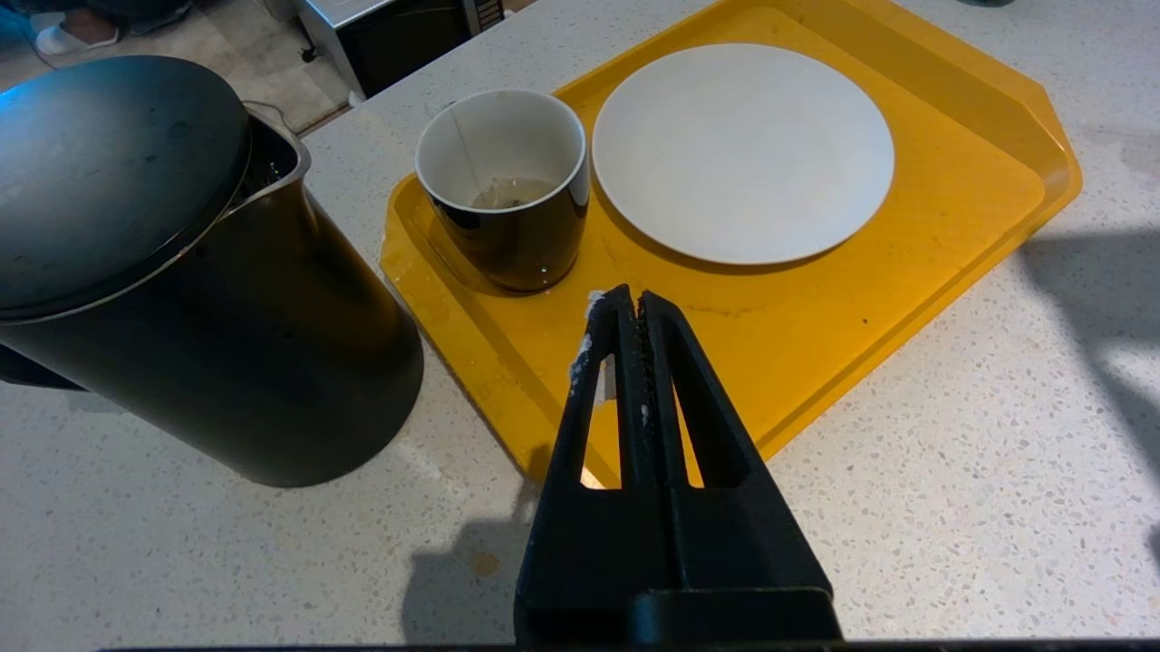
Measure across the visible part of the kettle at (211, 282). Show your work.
True span ≈ 17.2 cm
Opposite edges: (211, 71), (211, 455)
Span in pixels = 455 - 71 = 384 px
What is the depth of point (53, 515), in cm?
31.8
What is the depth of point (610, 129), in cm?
42.0
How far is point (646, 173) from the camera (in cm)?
40.4
